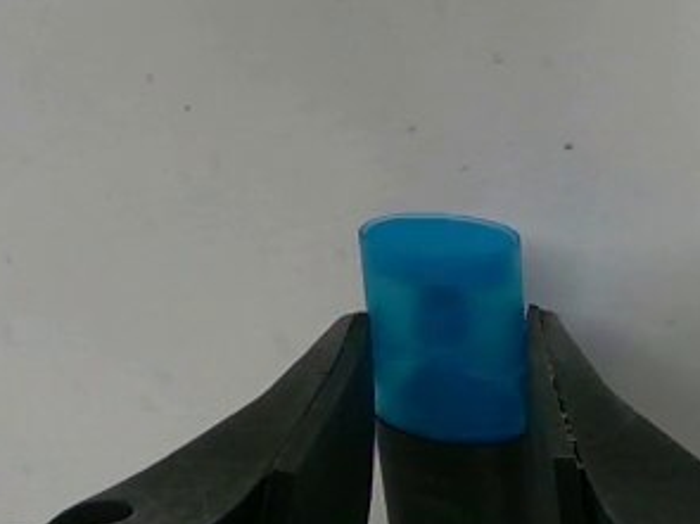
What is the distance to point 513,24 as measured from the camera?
0.17m

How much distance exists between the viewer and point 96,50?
0.22 m

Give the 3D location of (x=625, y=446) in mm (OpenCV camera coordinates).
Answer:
(26, 18, 88)

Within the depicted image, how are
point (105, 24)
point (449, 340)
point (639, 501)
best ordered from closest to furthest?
1. point (639, 501)
2. point (449, 340)
3. point (105, 24)

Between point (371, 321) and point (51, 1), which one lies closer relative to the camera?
point (371, 321)

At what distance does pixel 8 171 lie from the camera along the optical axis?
0.779 ft

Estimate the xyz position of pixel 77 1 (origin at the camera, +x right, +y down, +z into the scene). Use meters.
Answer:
(-0.061, -0.059, 0.218)

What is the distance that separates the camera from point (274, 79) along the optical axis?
0.637 feet

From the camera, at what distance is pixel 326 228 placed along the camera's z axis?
7.60 inches

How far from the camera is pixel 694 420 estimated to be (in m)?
0.16

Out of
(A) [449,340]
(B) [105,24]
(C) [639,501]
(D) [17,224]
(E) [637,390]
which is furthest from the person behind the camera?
(D) [17,224]

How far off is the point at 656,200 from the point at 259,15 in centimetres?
8.9

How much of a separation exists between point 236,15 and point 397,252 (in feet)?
0.26

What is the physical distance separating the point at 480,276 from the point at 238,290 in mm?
82

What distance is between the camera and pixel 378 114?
18.3 cm

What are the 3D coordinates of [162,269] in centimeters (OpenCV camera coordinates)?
(-4.1, 0.1, 21.7)

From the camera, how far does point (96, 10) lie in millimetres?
216

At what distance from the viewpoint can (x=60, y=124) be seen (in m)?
0.23

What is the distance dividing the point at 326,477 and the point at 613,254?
8.4 centimetres

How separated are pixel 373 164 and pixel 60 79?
0.276ft

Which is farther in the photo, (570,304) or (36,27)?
(36,27)

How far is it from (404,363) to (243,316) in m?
0.07

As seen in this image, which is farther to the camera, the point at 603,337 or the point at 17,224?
the point at 17,224
